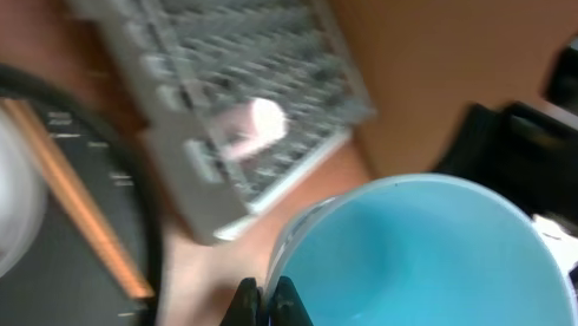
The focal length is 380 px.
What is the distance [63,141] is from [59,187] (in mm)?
51

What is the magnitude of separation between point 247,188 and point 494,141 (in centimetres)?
37.3

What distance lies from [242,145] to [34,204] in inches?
9.81

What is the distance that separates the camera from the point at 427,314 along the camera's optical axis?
14.6 centimetres

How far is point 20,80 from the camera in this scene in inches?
14.11

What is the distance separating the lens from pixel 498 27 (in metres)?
0.78

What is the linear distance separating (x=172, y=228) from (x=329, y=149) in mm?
427

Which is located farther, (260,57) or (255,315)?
(260,57)

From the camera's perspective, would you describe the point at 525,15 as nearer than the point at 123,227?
No

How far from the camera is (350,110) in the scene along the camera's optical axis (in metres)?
0.87

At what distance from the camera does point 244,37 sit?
63.7 centimetres

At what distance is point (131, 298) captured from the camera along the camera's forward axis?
39.9cm

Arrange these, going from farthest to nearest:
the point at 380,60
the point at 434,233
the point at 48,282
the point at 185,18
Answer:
the point at 380,60
the point at 185,18
the point at 48,282
the point at 434,233

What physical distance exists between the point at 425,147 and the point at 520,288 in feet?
2.82

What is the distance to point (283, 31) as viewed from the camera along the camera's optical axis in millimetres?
723

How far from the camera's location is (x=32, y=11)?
408mm

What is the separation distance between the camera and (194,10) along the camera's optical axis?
560 mm

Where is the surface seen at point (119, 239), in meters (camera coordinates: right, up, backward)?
(-0.185, -0.083, -0.408)

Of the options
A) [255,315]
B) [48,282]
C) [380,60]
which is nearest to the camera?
[255,315]

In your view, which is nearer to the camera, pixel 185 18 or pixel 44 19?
pixel 44 19

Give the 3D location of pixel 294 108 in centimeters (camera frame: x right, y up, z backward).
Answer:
(0.9, 10.4, -73.2)

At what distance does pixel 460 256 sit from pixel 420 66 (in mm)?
805

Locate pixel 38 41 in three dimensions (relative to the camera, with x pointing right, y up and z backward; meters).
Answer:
(-0.276, 0.133, -0.405)
